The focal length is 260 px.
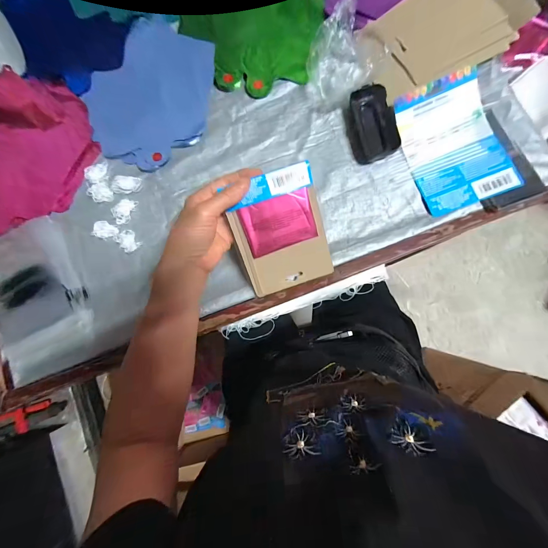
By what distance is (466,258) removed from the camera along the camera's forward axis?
3.355 ft

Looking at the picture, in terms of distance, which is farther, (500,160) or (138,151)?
(138,151)

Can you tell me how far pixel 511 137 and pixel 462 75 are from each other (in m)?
0.113

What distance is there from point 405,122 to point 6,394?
2.292ft

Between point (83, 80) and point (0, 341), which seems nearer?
point (0, 341)

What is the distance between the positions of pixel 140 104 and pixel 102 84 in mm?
83

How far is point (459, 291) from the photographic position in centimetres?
102.8

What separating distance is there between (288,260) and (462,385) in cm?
69.3

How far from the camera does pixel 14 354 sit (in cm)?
38.5

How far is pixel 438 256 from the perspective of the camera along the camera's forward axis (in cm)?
102.9

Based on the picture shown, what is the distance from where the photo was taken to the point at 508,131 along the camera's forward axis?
0.373 m

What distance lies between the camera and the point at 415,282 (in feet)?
3.418

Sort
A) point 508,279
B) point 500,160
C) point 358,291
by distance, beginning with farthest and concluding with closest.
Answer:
1. point 508,279
2. point 358,291
3. point 500,160

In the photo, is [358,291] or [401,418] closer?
[401,418]

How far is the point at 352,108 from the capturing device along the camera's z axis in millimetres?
402

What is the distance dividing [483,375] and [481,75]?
2.225ft

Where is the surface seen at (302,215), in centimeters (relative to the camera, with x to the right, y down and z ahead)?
(3.6, -7.3, 32.4)

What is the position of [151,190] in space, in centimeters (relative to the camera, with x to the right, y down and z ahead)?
(-19.6, -13.4, 41.8)

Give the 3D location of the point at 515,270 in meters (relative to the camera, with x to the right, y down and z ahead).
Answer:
(0.941, -0.015, 1.010)

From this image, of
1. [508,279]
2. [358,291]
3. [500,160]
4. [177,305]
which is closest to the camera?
[177,305]

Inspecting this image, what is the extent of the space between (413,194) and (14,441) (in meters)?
1.355

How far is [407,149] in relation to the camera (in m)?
0.386

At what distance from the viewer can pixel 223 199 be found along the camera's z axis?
287 mm
